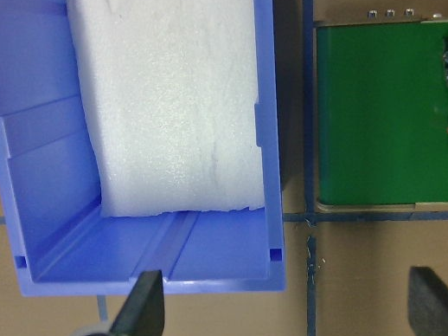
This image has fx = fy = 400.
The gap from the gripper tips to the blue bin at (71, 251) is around ten inches.
